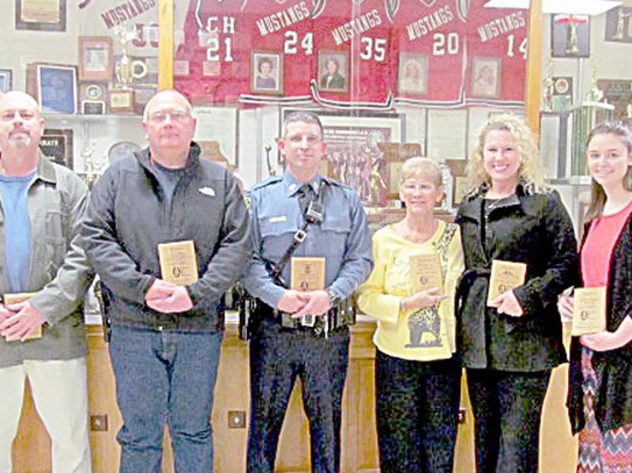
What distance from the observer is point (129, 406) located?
2744mm

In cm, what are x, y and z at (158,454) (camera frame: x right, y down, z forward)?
(-57, 79, 281)

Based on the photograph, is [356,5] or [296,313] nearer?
[296,313]

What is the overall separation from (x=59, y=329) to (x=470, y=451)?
68.6 inches

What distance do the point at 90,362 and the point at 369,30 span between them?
1.88 m

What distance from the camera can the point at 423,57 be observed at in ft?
12.0

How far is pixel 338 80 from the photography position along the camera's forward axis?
3.59 metres

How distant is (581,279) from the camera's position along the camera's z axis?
2.73 meters

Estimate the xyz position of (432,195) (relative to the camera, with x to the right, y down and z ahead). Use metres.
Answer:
(0.42, -0.15, 2.89)

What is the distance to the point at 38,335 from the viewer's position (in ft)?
8.90

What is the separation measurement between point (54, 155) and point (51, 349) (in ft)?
3.21

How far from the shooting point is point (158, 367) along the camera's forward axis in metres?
2.74

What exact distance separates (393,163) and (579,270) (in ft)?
3.61

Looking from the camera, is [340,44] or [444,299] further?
[340,44]

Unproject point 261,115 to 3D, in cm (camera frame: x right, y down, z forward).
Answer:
(-25, -54, 357)

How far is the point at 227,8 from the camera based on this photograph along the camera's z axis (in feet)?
11.5

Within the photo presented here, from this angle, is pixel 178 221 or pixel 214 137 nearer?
pixel 178 221

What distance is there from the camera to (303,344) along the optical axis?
2.81m

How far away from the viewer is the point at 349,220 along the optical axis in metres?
2.93

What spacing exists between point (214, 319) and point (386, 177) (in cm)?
118

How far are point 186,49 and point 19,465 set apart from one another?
1.84 metres
